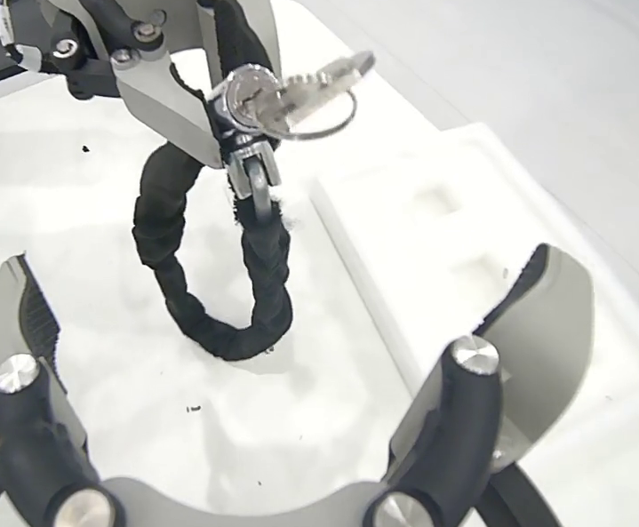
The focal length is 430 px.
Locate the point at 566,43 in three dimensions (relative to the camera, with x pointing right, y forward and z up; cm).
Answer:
(93.6, 164.9, 83.4)

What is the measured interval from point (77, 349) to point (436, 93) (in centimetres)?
141.0

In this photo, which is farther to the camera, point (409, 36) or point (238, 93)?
point (409, 36)

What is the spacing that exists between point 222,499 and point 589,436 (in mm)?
299

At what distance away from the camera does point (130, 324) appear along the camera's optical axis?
380 mm

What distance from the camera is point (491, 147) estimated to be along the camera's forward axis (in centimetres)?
46.2

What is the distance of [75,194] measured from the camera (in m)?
0.438

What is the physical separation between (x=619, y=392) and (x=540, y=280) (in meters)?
0.353

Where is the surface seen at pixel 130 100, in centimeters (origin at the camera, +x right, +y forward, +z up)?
(-6.6, 13.5, 5.6)

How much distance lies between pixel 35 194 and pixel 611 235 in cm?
136.3

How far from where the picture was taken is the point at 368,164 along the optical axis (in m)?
0.442

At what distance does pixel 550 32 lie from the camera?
1.677 m

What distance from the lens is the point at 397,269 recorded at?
393mm

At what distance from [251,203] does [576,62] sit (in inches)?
73.74

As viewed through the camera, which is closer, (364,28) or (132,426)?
(132,426)

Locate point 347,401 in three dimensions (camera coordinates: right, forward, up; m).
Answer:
(0.019, 0.373, -0.117)

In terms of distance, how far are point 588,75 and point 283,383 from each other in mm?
1727

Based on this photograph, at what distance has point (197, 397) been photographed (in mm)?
359

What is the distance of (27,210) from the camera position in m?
0.423

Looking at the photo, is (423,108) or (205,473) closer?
(205,473)

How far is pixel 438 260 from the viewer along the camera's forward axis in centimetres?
40.6

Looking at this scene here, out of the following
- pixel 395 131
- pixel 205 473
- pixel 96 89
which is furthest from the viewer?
pixel 395 131

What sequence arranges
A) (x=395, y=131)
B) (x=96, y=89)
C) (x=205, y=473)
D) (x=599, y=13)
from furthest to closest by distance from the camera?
(x=599, y=13), (x=395, y=131), (x=205, y=473), (x=96, y=89)
